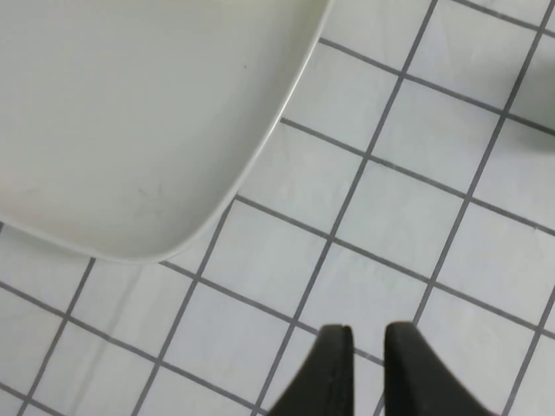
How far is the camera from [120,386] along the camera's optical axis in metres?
0.28

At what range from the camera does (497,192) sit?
255 mm

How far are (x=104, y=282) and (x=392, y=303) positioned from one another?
0.439 ft

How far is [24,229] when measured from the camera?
27.7 centimetres

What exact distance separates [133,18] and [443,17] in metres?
0.14

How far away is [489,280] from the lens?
0.828ft

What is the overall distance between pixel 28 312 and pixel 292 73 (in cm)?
16.7

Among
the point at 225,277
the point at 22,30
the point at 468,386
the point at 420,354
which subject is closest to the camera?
the point at 420,354

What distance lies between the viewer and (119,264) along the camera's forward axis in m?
0.29

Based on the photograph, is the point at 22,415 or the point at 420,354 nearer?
the point at 420,354

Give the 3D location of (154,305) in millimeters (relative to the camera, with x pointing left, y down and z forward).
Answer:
(56, 45, 282)

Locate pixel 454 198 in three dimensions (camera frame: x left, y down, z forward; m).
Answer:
(-0.078, -0.004, 0.259)

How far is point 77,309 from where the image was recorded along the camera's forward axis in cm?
29.0

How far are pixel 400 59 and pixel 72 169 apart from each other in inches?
6.28

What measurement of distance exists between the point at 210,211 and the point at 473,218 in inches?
4.51

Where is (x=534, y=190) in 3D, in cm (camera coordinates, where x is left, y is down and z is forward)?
(-11.2, -0.8, 25.2)

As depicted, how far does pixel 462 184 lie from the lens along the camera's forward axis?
0.26 metres

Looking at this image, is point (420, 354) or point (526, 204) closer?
point (420, 354)

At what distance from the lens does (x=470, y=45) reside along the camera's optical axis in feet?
0.87

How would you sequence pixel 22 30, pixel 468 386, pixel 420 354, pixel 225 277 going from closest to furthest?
pixel 420 354
pixel 468 386
pixel 225 277
pixel 22 30

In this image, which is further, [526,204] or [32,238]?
[32,238]

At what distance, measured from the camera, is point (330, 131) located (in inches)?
10.78

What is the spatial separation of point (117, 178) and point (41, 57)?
0.230ft
